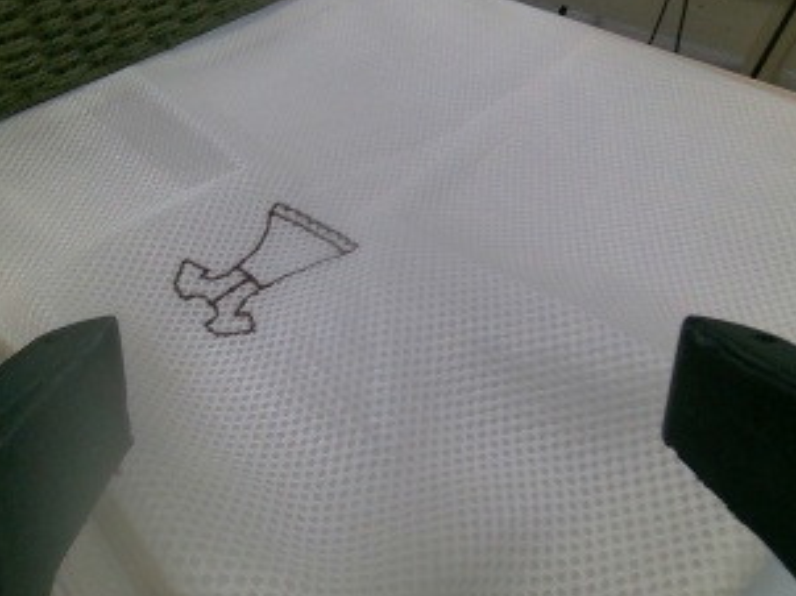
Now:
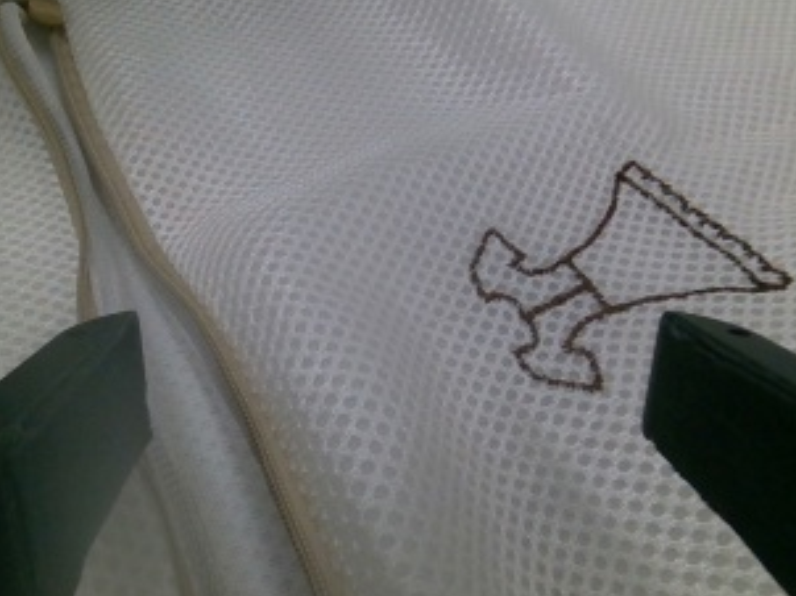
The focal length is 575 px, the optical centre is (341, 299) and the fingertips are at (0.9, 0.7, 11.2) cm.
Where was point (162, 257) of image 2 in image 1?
out of view
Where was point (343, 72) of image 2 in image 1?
[94, 188]
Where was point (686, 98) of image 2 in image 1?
[311, 160]
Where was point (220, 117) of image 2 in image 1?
[10, 234]
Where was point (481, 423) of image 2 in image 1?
[180, 364]
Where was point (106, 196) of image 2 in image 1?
out of view
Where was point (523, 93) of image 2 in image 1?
[209, 177]
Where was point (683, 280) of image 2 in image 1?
[305, 261]
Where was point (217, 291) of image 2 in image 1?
[11, 333]
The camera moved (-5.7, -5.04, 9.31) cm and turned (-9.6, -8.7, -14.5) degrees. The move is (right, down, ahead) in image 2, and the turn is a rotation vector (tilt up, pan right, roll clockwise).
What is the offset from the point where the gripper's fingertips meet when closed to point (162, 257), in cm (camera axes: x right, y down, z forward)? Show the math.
In image 1: out of view, so can't triangulate
Estimated depth ≈ 14.8 cm
Right of the camera = (x − centre x) × depth ÷ focal length = (162 − 341) × 14.8 ÷ 575 = -4.6 cm
Down from the camera = (y − centre y) × depth ÷ focal length = (257 − 299) × 14.8 ÷ 575 = -1.1 cm
From the fingertips = (right, down, depth) − fingertips = (-4.6, -1.1, 14.8) − (0.9, 0.7, 11.2) = (-5.5, -1.8, 3.6) cm
If I closed now, would that point be between the fingertips? no
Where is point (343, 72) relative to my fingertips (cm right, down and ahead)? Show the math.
In image 1: (94, 188)
Lens distortion: small
Without the rotation = (94, 188) rotated by (9.6, 8.7, 14.5) degrees = (228, 44)
Parallax in x = 228 − 343 = -115 px
Pixels from centre = 228 − 341 = -113 px
Depth = (focal length × move right − pixels from centre × move ahead) ÷ parallax = (575 × (-5.7) − (-113) × 9.31) ÷ (-115) = (-3277.5 − (-1052.03)) ÷ (-115) = -2225.47 ÷ (-115) = 19.4 cm
Right of the camera = (x − centre x) × depth ÷ focal length = (343 − 341) × 19.4 ÷ 575 = 0.1 cm
Down from the camera = (y − centre y) × depth ÷ focal length = (72 − 299) × 19.4 ÷ 575 = -7.7 cm
From the fingertips = (right, down, depth) − fingertips = (0.1, -7.7, 19.4) − (0.9, 0.7, 11.2) = (-0.8, -8.4, 8.2) cm
If I closed now, would that point be between the fingertips? no
